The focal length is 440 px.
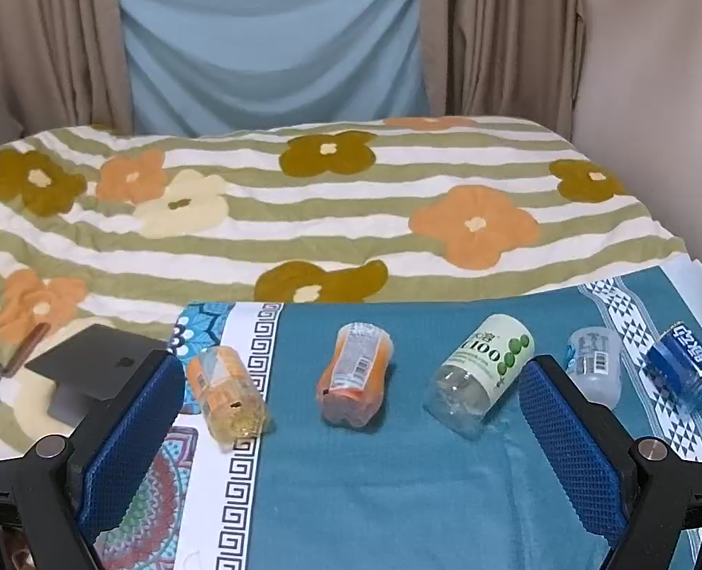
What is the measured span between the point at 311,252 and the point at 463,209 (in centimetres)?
36.2

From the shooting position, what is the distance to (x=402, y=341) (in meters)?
0.482

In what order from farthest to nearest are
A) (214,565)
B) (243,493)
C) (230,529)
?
(243,493), (230,529), (214,565)

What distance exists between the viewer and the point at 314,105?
1.535 meters

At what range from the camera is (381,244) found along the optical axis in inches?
35.40

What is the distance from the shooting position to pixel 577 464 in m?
0.084

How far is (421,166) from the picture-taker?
3.582ft

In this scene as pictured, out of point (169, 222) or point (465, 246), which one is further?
point (169, 222)

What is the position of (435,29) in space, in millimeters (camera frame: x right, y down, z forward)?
(288, -853, 1275)

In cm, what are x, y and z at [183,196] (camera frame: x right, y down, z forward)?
(-43.3, -22.0, 105.4)

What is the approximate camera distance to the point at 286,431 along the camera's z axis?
15.90 inches

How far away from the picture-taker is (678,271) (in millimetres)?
503

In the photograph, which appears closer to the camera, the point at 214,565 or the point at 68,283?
the point at 214,565

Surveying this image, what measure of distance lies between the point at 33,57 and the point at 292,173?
1074 mm

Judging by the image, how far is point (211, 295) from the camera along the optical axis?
820mm

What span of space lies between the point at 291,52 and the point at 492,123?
0.748m

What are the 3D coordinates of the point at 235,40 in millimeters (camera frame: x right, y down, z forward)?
(-413, -854, 1334)

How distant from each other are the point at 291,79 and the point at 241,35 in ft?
0.825

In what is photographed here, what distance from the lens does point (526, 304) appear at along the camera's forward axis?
508mm

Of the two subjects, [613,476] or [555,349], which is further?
[555,349]

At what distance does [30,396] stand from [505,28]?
1690 mm

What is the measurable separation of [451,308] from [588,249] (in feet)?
1.601

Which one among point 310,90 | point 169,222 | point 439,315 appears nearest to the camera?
point 439,315
